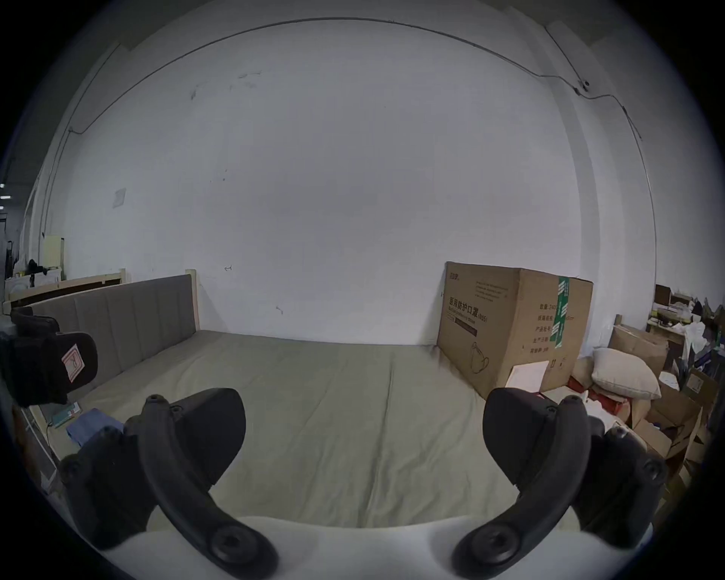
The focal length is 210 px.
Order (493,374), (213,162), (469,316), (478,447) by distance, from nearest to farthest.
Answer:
(478,447) < (493,374) < (469,316) < (213,162)

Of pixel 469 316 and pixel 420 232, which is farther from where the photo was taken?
pixel 420 232

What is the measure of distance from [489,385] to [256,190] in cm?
145.6

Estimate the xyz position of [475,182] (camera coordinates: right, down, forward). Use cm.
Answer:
(68.2, -65.1, 107.4)

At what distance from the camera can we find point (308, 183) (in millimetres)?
1045

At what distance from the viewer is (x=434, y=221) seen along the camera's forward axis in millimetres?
1109

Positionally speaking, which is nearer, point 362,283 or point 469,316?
point 469,316

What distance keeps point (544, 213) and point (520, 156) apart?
1.442 feet

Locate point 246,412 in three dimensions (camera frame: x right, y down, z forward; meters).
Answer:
(-0.348, 0.367, 0.515)

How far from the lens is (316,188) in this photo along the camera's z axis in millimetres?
1052

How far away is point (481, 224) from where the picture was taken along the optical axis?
43.99 inches

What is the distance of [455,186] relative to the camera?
107.7cm

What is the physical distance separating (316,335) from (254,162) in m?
1.076

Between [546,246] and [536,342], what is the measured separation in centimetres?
103.4

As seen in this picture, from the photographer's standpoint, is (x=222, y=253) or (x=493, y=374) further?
(x=222, y=253)

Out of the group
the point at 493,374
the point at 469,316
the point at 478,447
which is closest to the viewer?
the point at 478,447

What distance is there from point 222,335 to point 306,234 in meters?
0.764

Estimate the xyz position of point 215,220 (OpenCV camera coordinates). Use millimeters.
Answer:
(-877, -417, 1039)

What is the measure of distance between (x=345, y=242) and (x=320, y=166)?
453mm

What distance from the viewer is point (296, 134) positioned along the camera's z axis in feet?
3.246

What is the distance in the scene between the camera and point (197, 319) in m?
1.096

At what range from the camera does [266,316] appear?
3.751 ft

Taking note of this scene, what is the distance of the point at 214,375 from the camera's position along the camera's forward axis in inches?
26.32
